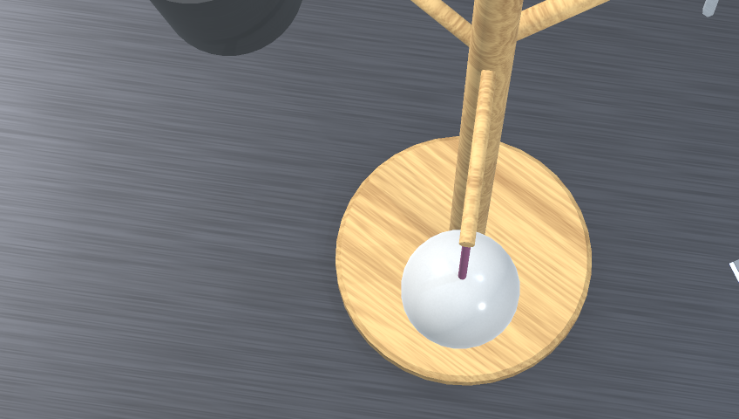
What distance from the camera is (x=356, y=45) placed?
1300 mm

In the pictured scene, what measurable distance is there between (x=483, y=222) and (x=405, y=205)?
102 mm

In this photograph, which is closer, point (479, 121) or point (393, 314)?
point (479, 121)

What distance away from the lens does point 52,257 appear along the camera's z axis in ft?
4.13

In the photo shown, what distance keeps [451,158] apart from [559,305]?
0.11 m

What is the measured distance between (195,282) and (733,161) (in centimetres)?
32.7

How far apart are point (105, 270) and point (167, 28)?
0.16 meters

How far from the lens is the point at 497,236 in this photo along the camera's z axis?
1247mm

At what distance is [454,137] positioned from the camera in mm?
1268

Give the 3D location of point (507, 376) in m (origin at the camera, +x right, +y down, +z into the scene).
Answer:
(0.079, 0.096, 1.228)

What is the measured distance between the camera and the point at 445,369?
1.22m

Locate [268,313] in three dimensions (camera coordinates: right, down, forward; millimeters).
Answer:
(-59, 61, 1247)

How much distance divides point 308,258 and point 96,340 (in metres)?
0.13

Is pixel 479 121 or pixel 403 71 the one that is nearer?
pixel 479 121

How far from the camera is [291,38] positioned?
51.22 inches

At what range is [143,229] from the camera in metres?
1.26

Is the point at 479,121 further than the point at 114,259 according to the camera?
No

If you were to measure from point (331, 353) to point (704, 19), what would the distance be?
30.8 centimetres

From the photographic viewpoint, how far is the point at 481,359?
1.22 m

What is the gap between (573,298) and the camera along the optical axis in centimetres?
123.5

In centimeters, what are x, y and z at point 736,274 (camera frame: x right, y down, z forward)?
(21.5, 3.8, 125.4)
